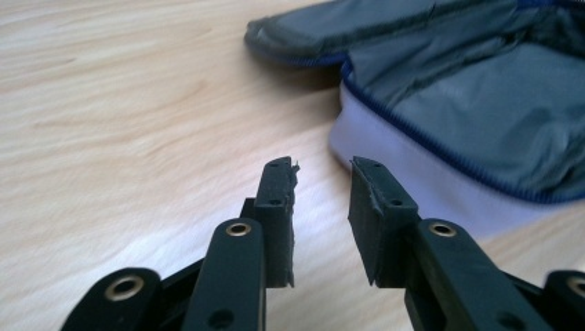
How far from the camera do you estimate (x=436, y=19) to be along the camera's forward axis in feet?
0.620

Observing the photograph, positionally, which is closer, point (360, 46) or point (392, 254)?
point (392, 254)

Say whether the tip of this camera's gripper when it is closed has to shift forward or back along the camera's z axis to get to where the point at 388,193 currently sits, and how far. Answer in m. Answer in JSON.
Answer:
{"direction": "back", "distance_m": 0.033}

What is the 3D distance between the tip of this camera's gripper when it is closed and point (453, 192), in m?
0.052

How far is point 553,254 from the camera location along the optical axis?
144mm

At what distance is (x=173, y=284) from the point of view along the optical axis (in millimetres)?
65

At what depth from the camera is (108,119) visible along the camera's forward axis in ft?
0.579

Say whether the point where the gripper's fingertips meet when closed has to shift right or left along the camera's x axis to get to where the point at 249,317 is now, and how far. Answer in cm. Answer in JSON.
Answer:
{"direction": "left", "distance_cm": 1.7}

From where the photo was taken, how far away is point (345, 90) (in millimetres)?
147

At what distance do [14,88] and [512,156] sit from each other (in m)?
0.298

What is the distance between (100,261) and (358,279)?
113 millimetres

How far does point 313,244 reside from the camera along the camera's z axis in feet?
0.458

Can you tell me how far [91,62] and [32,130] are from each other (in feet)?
0.211

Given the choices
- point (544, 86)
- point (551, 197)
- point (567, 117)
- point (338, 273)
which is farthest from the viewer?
point (544, 86)

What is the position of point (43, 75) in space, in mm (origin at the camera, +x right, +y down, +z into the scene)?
(-164, -59, 196)

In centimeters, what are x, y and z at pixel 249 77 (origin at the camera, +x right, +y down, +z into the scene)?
(-2.9, -6.0, 20.7)

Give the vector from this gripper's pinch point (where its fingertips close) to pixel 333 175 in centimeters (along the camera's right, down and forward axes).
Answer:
(1.2, -0.1, 5.0)

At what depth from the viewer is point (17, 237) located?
133 mm

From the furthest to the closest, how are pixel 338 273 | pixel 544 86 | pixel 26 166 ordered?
1. pixel 544 86
2. pixel 26 166
3. pixel 338 273

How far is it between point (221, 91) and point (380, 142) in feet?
0.373

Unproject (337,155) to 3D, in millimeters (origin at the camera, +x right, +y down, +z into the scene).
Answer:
(26, -6, 168)

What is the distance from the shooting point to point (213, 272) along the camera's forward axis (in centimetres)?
5.8

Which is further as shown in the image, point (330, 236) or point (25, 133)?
point (25, 133)

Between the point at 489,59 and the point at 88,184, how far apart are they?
0.272 m

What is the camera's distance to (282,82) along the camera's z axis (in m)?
0.206

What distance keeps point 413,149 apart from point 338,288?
0.219 ft

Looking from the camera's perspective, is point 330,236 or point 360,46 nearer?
point 330,236
